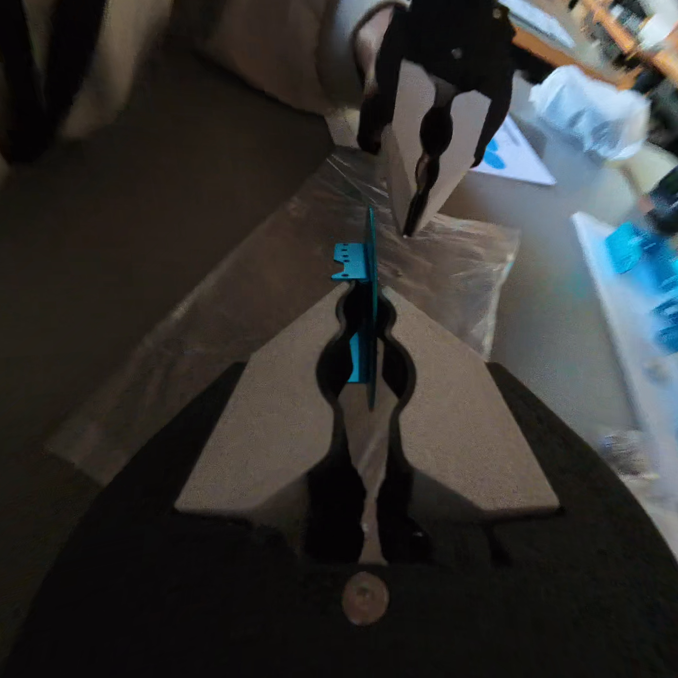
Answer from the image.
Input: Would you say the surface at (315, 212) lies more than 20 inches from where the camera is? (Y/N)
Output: N
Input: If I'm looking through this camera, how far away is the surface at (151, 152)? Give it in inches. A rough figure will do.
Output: 11 inches
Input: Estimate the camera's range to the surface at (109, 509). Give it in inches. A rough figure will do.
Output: 3 inches
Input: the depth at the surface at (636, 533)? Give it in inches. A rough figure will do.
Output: 2 inches
